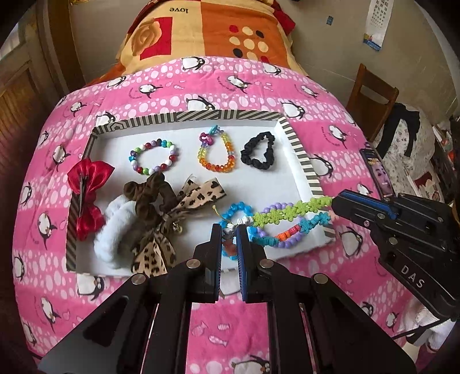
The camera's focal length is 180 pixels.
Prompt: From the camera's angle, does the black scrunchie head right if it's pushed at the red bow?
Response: No.

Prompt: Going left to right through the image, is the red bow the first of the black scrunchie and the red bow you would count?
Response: Yes.

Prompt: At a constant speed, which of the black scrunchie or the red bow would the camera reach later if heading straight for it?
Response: The black scrunchie.

